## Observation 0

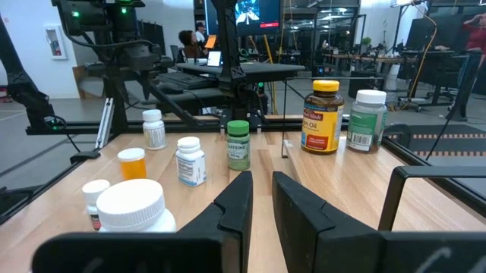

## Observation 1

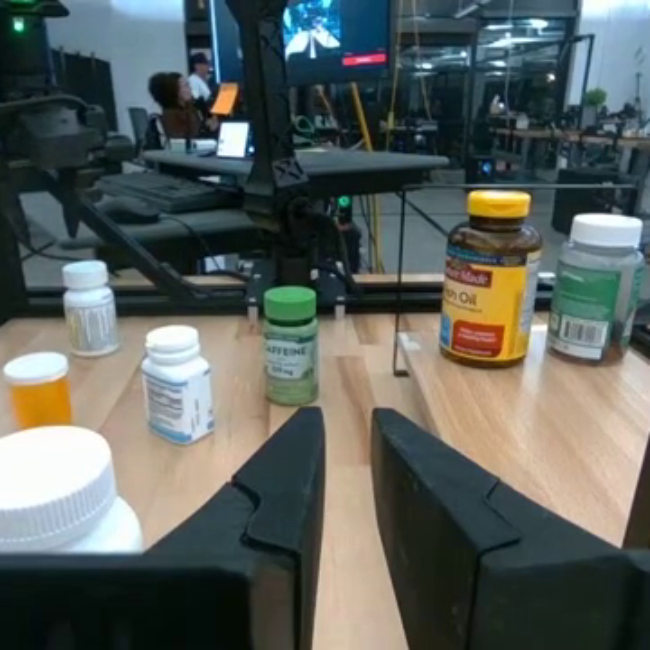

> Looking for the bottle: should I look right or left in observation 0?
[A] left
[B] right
B
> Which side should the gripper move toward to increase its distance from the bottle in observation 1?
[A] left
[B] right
A
